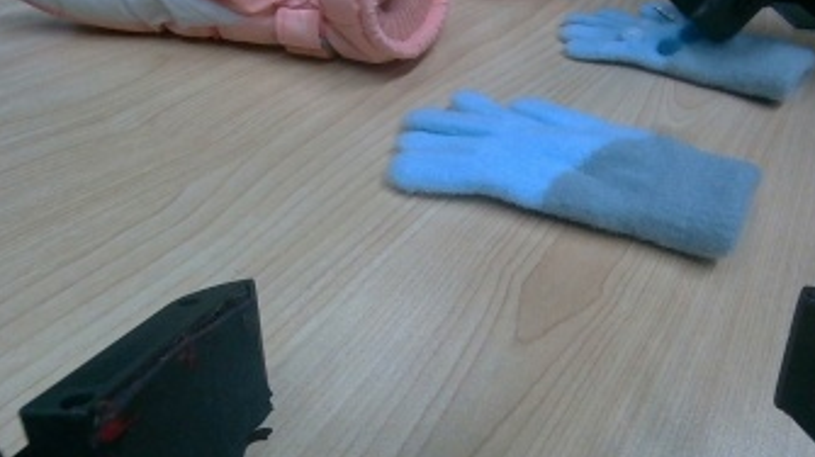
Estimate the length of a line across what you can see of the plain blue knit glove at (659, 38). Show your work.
True span ~ 13.7 cm
Edges: (565, 19), (807, 70)
Apparent span = sqrt((807 - 565)**2 + (70 - 19)**2) = 247 px
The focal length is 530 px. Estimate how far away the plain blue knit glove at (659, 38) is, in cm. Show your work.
Distance = focal length * true span / apparent span = 530 * 13.7 / 247 = 29.4 cm
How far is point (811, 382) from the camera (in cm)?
8.1
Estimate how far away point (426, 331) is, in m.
0.15
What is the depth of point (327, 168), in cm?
20.1
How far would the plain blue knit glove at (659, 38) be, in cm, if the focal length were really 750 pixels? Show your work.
Distance = focal length * true span / apparent span = 750 * 13.7 / 247 = 41.6 cm
